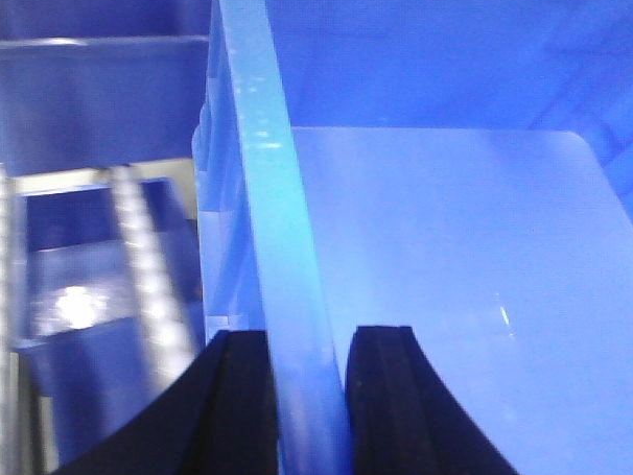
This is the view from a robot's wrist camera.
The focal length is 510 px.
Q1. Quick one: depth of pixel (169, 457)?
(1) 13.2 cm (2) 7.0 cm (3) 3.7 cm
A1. (2)

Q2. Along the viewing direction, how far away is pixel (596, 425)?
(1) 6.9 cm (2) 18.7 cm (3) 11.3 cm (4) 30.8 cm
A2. (4)

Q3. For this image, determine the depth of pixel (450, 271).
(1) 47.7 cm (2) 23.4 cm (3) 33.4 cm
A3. (3)

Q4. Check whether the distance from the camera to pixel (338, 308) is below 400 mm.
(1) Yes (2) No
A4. (1)

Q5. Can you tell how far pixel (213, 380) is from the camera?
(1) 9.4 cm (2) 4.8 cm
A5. (1)

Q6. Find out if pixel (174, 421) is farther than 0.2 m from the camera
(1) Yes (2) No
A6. (2)

